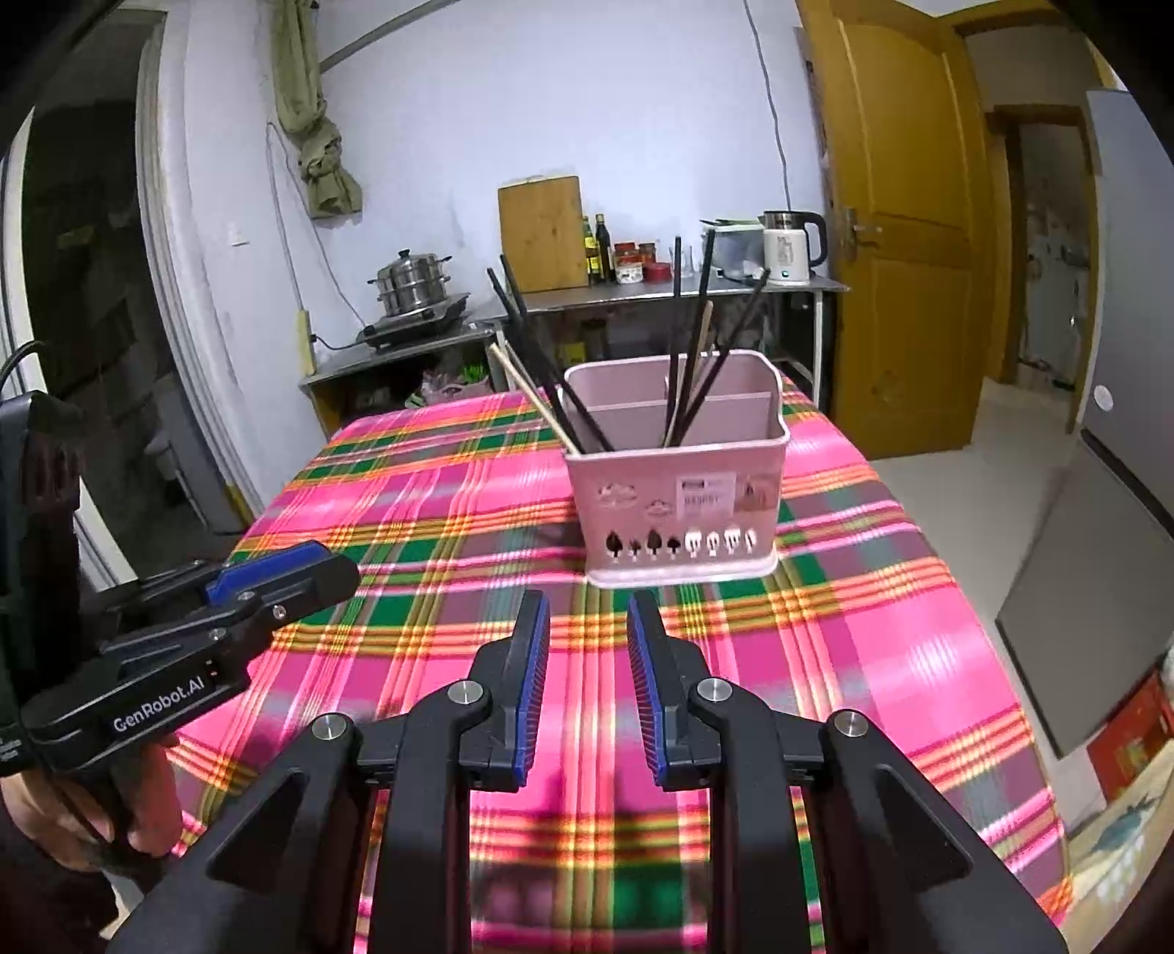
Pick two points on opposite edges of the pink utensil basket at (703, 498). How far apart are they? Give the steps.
Physical size ≈ 13.9 cm
Edges: (570, 477), (783, 461)
Size in pixels = √((783 - 570)² + (477 - 461)²) = 214 px
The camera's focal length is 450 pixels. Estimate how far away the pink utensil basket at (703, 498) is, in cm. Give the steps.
Distance from the camera = focal length × physical size / size in pixels = 450 × 13.9 / 214 = 29.2 cm
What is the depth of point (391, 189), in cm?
140.0
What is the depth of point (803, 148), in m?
1.240
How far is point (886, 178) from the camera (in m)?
0.982
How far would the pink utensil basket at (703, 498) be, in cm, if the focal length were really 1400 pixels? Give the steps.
Distance from the camera = focal length × physical size / size in pixels = 1400 × 13.9 / 214 = 90.9 cm
